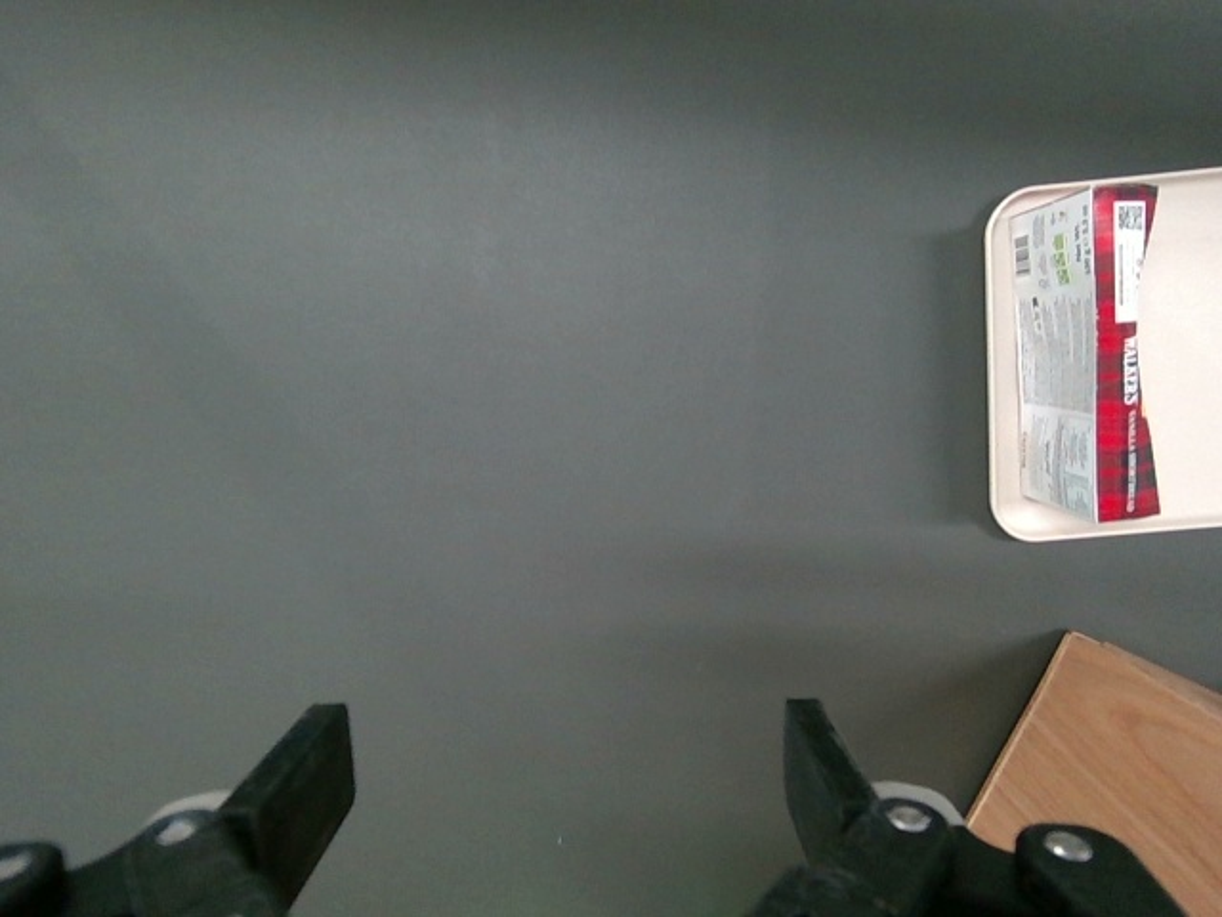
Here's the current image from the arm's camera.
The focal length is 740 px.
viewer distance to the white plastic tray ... 55.1cm
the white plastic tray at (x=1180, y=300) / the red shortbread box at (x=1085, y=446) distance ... 17.6cm
